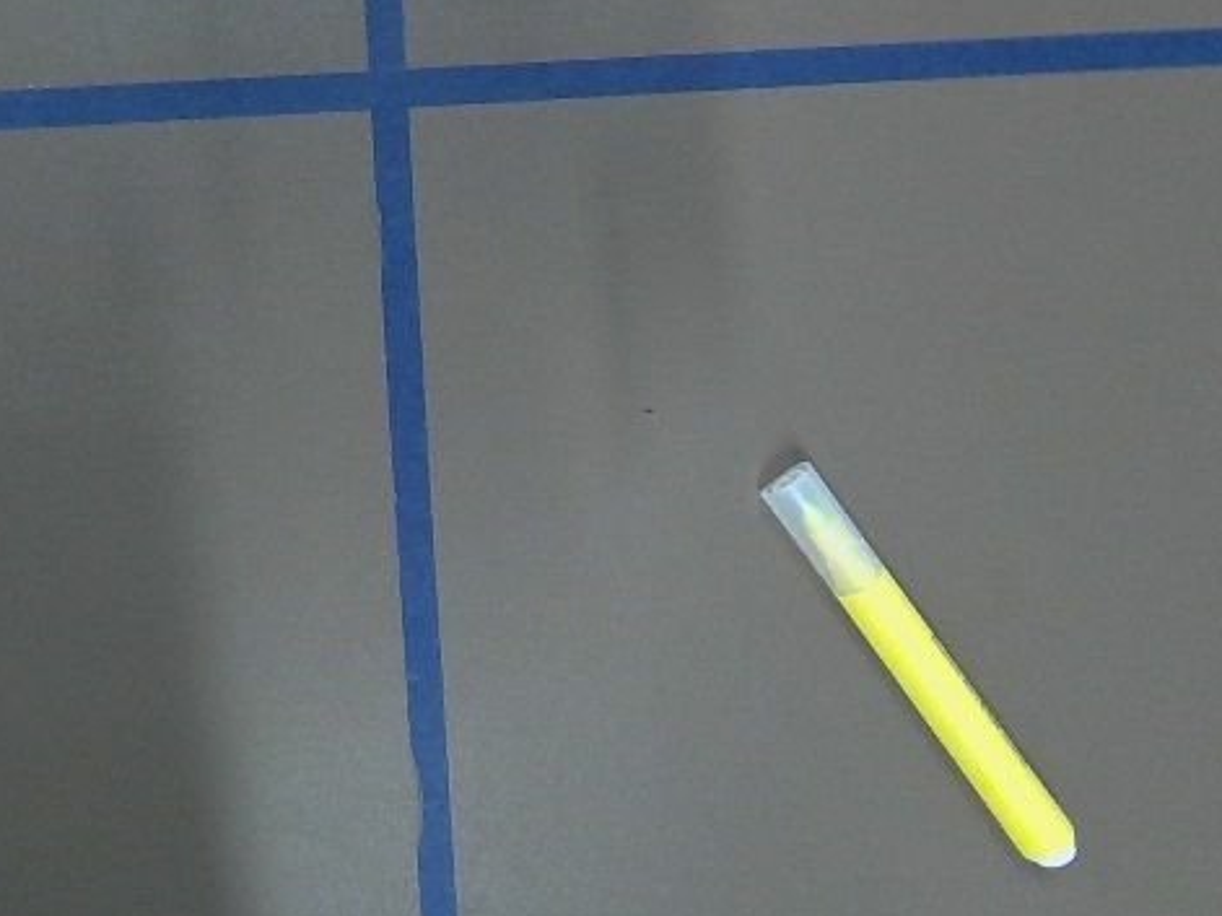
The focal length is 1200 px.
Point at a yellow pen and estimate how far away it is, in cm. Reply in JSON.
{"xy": [797, 496], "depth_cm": 32.7}
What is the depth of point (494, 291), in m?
0.33
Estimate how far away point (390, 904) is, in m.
0.34
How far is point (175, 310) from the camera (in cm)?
32.1
